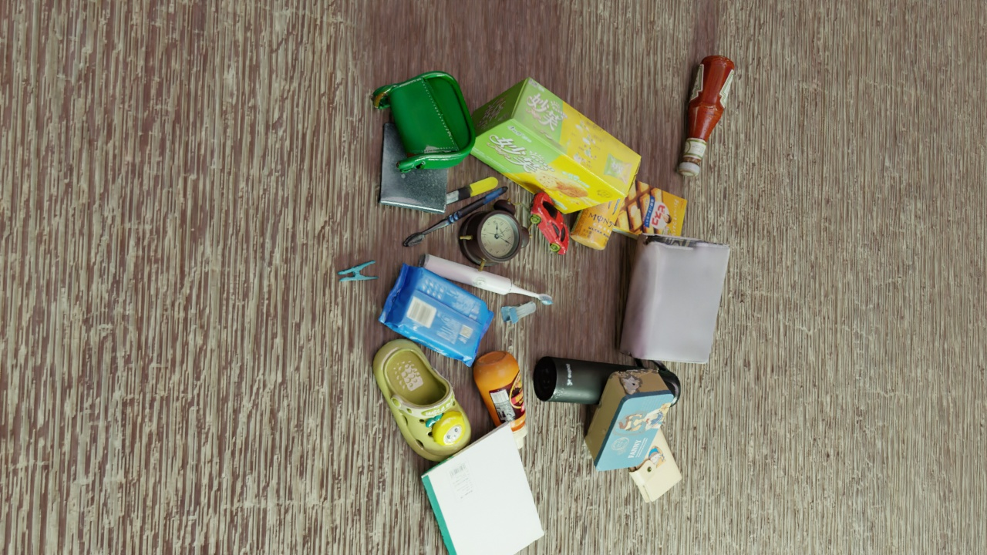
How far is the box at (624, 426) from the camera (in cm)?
107.4
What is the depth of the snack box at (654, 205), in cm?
116.4
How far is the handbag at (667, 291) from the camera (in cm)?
112.8
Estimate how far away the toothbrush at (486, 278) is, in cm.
103.9
